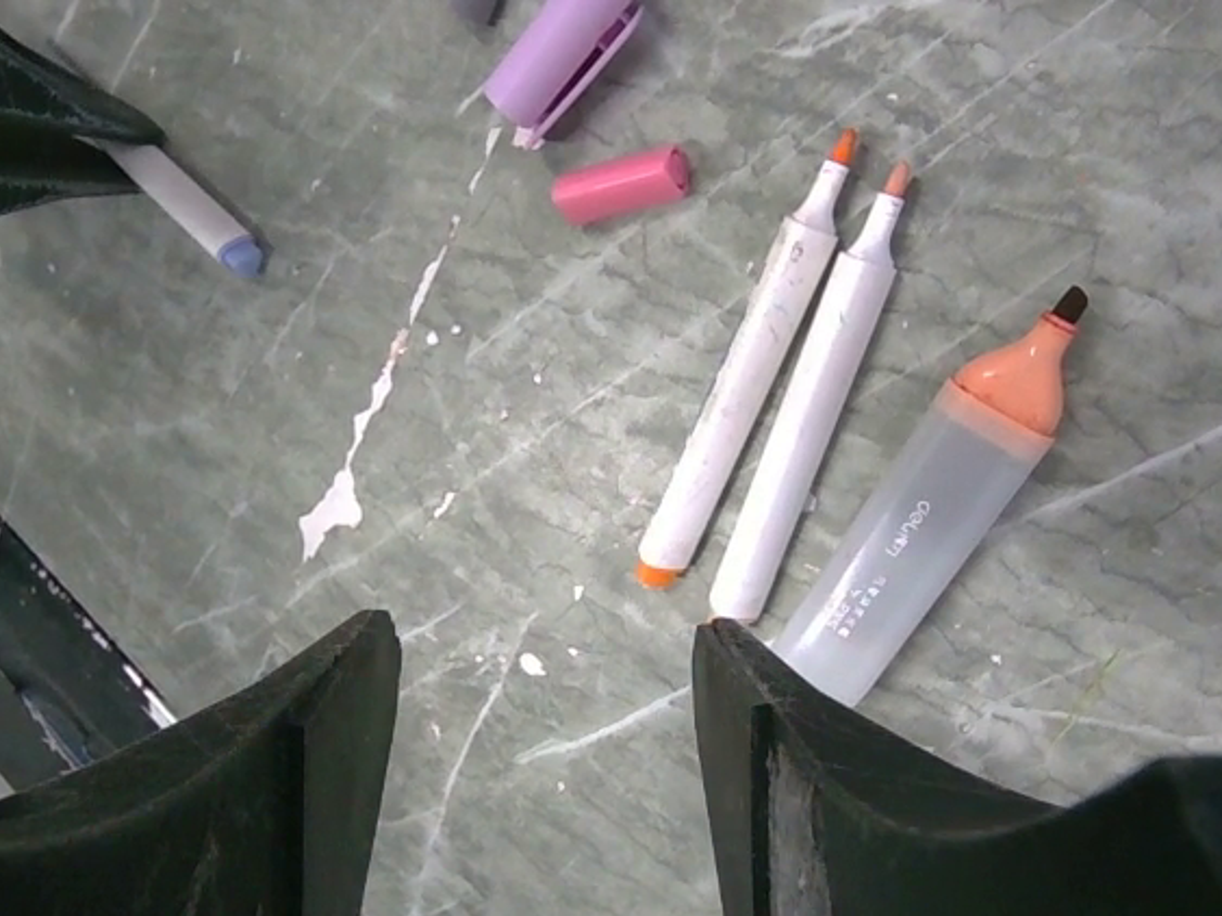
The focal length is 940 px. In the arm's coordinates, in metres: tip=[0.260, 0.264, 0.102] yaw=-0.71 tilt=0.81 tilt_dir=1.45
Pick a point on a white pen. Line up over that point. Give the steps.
White pen: at (810, 237)
Spot straight below the gripper: (740, 526)
Offset right in the image ≈ 0.014 m
Offset up in the image ≈ 0.065 m
Image right, in the arm's axes = (cos(yaw), sin(yaw)) = (cos(-0.71), sin(-0.71)) = (0.758, -0.652)
Image up, in the arm's axes = (-sin(yaw), cos(yaw)) = (0.652, 0.758)
Move = offset right * image right + offset up * image up = 0.014 * (0.758, -0.652) + 0.065 * (0.652, 0.758) = (0.053, 0.040) m
New position = tip + move = (0.260, 0.264) + (0.053, 0.040) = (0.313, 0.304) m
Distance to move = sqrt(0.053^2 + 0.040^2) = 0.066 m
Lined up before moving (within 0.02 m)? 0.066 >= 0.02, so no
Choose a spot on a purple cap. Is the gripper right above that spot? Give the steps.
Purple cap: at (574, 44)
Spot straight below the gripper: (740, 526)
Offset right in the image ≈ -0.037 m
Offset up in the image ≈ 0.106 m
Image right, in the arm's axes = (cos(yaw), sin(yaw)) = (cos(-0.71), sin(-0.71)) = (0.758, -0.652)
Image up, in the arm's axes = (-sin(yaw), cos(yaw)) = (0.652, 0.758)
Move = offset right * image right + offset up * image up = -0.037 * (0.758, -0.652) + 0.106 * (0.652, 0.758) = (0.041, 0.104) m
New position = tip + move = (0.260, 0.264) + (0.041, 0.104) = (0.301, 0.368) m
Distance to move = sqrt(0.041^2 + 0.104^2) = 0.112 m
Lined up (within 0.02 m)? 0.112 >= 0.02, so no
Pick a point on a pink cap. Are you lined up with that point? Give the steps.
Pink cap: at (637, 183)
Spot straight below the gripper: (740, 526)
Offset right in the image ≈ -0.027 m
Offset up in the image ≈ 0.078 m
Image right, in the arm's axes = (cos(yaw), sin(yaw)) = (cos(-0.71), sin(-0.71)) = (0.758, -0.652)
Image up, in the arm's axes = (-sin(yaw), cos(yaw)) = (0.652, 0.758)
Move = offset right * image right + offset up * image up = -0.027 * (0.758, -0.652) + 0.078 * (0.652, 0.758) = (0.030, 0.077) m
New position = tip + move = (0.260, 0.264) + (0.030, 0.077) = (0.290, 0.341) m
Distance to move = sqrt(0.030^2 + 0.077^2) = 0.083 m
Lined up (within 0.02 m)? 0.083 >= 0.02, so no
